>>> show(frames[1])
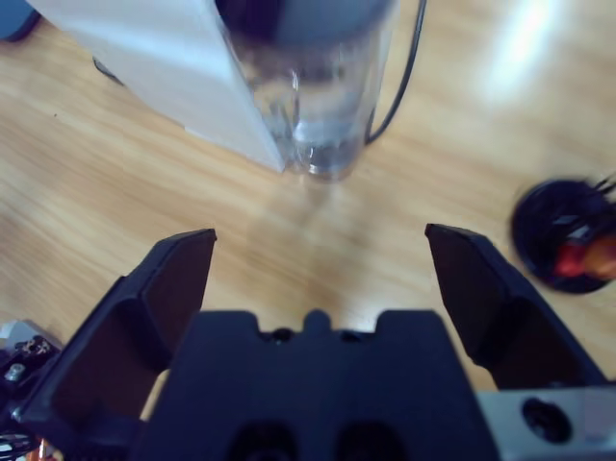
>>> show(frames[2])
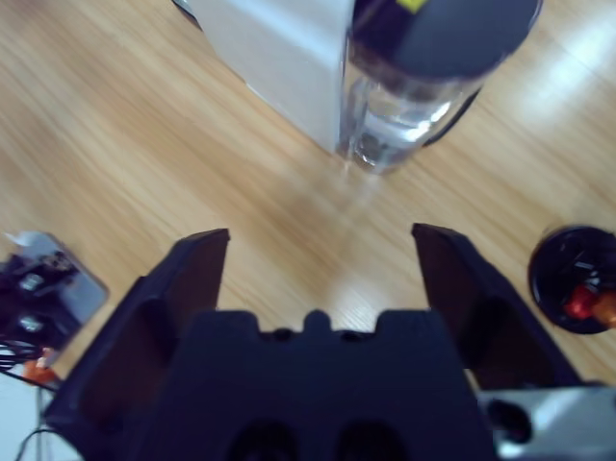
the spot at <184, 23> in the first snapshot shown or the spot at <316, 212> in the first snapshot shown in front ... the spot at <184, 23> in the first snapshot shown
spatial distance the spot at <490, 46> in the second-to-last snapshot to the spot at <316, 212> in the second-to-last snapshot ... 10.0 inches
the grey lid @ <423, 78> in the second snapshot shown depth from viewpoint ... 5.5 inches
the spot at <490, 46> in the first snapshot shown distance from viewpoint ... 11.7 inches
